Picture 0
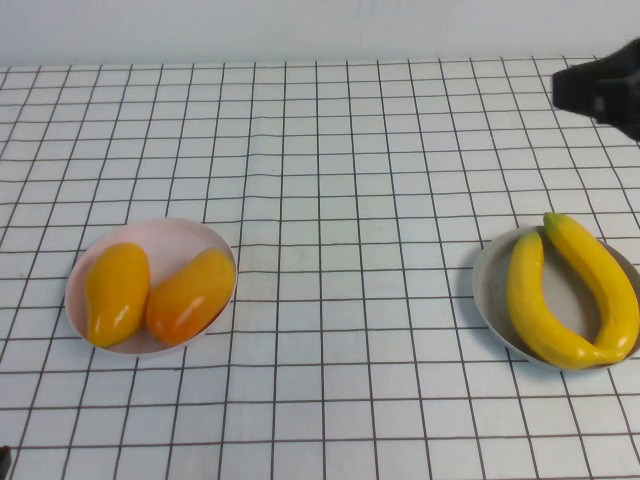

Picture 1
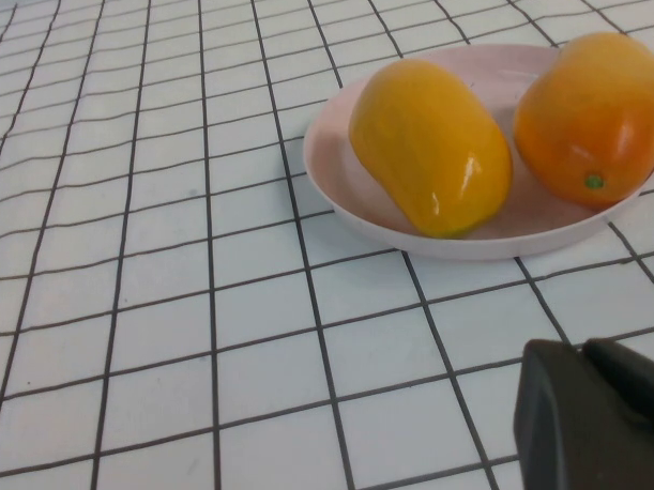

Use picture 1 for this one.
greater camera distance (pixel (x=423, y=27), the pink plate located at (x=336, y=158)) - Pixel (x=423, y=27).
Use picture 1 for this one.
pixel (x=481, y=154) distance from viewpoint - 28.6cm.
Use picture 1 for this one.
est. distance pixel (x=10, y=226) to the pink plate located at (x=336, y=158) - 19.9cm.
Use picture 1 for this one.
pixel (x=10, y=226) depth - 38.9cm.
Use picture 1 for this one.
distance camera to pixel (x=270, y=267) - 32.7cm.
